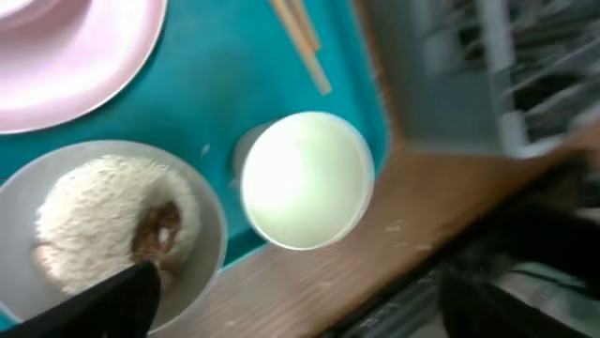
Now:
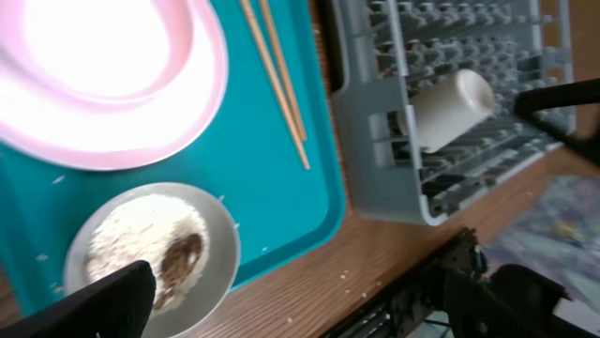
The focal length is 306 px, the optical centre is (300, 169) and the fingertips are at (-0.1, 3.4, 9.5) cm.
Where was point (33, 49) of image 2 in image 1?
out of view
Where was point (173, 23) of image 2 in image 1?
out of view
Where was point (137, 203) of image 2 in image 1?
[87, 169]
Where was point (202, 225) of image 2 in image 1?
[185, 187]
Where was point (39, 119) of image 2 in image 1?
out of view
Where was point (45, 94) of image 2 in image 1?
out of view
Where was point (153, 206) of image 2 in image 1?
[109, 170]
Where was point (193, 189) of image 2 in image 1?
[148, 147]
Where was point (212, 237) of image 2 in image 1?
[198, 202]
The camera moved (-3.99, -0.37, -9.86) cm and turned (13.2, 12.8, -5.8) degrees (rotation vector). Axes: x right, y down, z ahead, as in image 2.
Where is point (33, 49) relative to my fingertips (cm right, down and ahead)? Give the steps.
Match in image 1: out of view, so can't triangulate
Depth ≈ 20.8 cm
Right of the camera ≈ -18.4 cm
Down from the camera ≈ -8.3 cm
From the fingertips = (right, down, depth) − fingertips = (-18.4, -8.3, 20.8) − (-0.1, 3.4, 9.5) = (-18.3, -11.7, 11.3) cm
Would the fingertips close on that exact spot? no
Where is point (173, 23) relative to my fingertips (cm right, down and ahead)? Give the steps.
Match in image 1: out of view, so can't triangulate
Depth ≈ 24.3 cm
Right of the camera ≈ -10.2 cm
Down from the camera ≈ -11.7 cm
From the fingertips = (right, down, depth) − fingertips = (-10.2, -11.7, 24.3) − (-0.1, 3.4, 9.5) = (-10.1, -15.1, 14.8) cm
Would the fingertips close on that exact spot? no
